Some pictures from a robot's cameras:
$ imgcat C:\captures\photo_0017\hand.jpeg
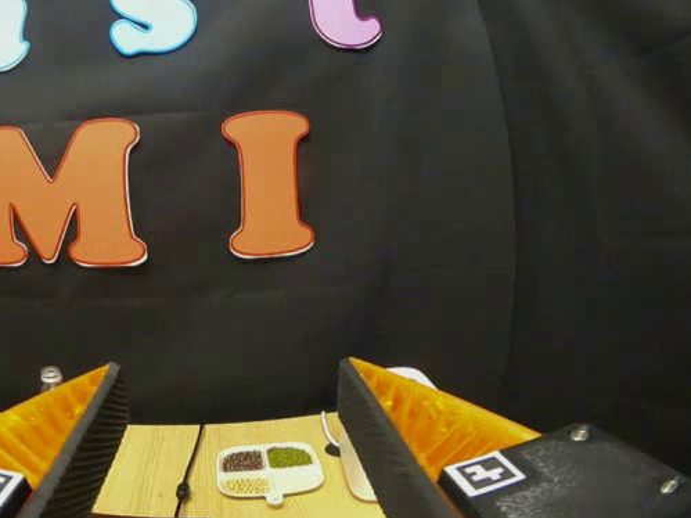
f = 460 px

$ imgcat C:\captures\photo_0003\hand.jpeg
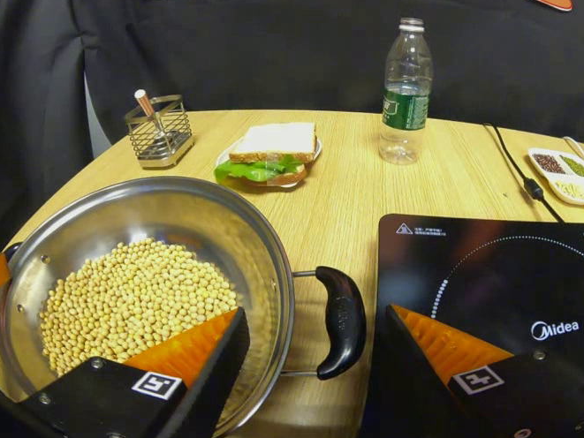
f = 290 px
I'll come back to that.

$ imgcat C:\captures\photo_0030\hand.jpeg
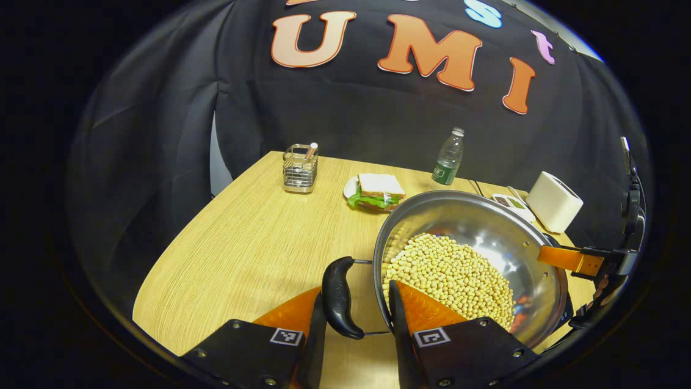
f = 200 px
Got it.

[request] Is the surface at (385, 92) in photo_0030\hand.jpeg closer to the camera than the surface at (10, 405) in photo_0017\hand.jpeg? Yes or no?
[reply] yes
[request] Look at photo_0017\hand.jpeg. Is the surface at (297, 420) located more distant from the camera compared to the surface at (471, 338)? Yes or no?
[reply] no
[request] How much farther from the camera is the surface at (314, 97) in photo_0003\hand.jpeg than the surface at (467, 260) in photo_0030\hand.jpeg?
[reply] 13 inches
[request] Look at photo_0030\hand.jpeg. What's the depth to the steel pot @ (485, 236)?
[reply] 9 inches
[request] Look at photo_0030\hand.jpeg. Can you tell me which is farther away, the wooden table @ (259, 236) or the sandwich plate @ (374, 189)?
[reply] the sandwich plate
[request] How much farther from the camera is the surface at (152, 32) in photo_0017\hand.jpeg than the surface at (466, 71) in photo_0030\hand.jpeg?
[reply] 10 inches
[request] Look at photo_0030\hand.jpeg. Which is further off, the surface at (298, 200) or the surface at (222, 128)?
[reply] the surface at (222, 128)
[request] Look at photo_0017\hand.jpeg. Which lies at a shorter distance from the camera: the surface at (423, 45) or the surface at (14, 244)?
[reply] the surface at (14, 244)
